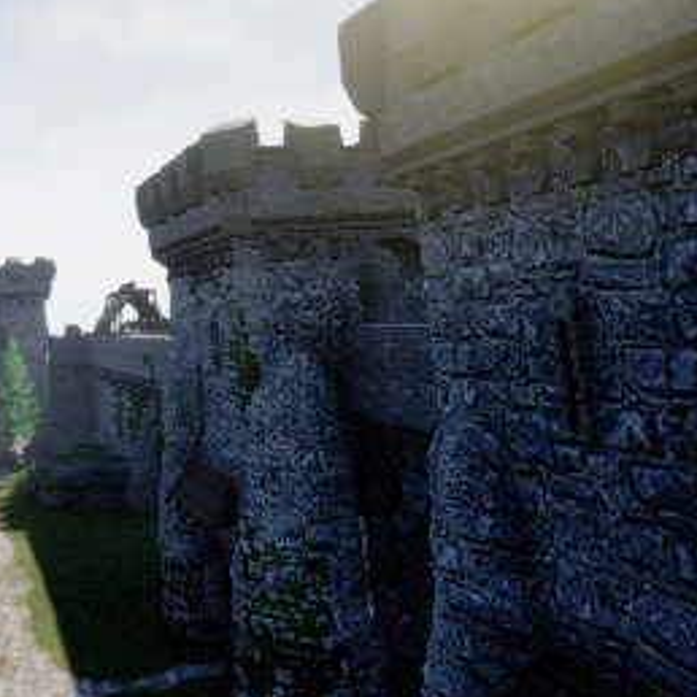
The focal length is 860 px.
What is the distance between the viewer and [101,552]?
143 feet

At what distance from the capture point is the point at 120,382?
6254cm

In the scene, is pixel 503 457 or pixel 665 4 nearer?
pixel 665 4

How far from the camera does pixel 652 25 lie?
10.5 meters

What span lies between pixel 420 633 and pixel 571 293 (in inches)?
582

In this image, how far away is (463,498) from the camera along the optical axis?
51.5 feet

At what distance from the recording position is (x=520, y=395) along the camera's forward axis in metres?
14.6

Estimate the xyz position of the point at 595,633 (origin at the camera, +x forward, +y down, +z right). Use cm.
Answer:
(1388, 373, 313)

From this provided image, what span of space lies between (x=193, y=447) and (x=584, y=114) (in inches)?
940

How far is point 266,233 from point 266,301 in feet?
6.63

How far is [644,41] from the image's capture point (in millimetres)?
10648

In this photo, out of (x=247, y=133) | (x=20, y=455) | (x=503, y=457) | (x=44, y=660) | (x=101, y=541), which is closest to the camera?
(x=503, y=457)

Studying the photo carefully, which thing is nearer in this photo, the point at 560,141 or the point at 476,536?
the point at 560,141

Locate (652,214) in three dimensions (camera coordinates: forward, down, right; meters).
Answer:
(11.69, -1.75, 3.60)

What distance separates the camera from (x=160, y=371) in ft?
159

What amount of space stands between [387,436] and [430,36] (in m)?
13.5

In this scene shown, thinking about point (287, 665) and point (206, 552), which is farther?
point (206, 552)

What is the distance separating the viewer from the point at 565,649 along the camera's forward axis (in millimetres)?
14538

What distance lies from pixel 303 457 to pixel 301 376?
7.42ft

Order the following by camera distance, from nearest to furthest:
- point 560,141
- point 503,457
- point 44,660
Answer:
point 560,141 → point 503,457 → point 44,660

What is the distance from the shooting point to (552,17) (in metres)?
11.7

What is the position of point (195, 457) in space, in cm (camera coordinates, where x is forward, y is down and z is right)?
(3212, 388, -568)

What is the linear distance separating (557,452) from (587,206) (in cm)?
365
